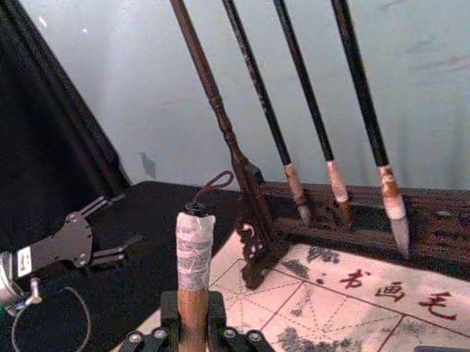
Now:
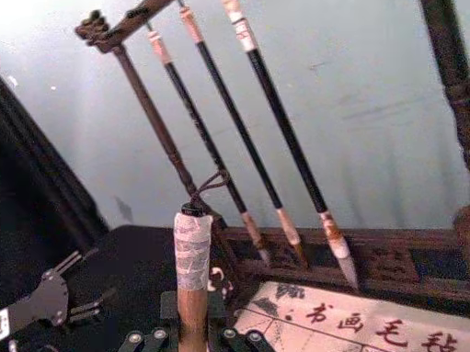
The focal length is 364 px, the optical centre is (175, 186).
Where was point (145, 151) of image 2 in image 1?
[177, 102]
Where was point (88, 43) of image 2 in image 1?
out of view
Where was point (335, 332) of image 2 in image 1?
[372, 299]
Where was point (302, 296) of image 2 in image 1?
[336, 261]
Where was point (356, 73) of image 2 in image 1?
[436, 14]
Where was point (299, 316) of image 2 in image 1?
[332, 281]
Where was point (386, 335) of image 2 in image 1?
[431, 307]
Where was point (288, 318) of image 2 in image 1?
[319, 282]
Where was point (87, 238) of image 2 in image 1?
[109, 191]
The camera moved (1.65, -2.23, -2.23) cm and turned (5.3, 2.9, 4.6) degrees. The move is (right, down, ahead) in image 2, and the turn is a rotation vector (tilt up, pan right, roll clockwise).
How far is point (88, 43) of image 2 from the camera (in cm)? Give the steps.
Match in image 1: out of view, so can't triangulate
Depth ≈ 37.3 cm
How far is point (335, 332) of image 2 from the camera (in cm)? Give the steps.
Match in image 1: (372, 299)
Lens distortion: small
Without the rotation = (372, 299) rotated by (-5.3, -2.9, -4.6) degrees = (364, 318)
Shift in x = 364 − 335 = 29 px
Pixels from centre = 364 − 175 = 189 px
Depth = (focal length × move right − pixels from centre × move ahead) ÷ shift = (364 × 1.65 − 189 × (-2.23)) ÷ 29 = (600.6 − (-421.47)) ÷ 29 = 1022.07 ÷ 29 = 35.2 cm
